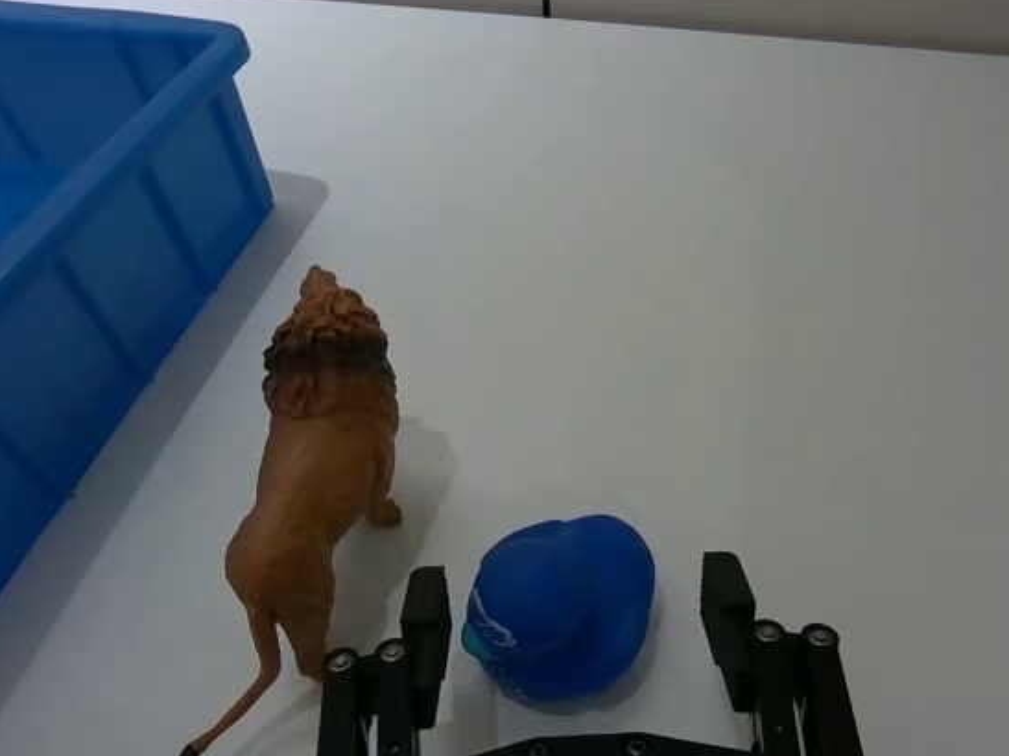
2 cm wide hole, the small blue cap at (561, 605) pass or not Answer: No.
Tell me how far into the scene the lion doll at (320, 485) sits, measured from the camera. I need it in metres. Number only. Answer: 0.175
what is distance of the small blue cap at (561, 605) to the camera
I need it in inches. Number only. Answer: 6.8
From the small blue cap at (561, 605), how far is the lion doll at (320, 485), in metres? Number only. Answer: 0.065
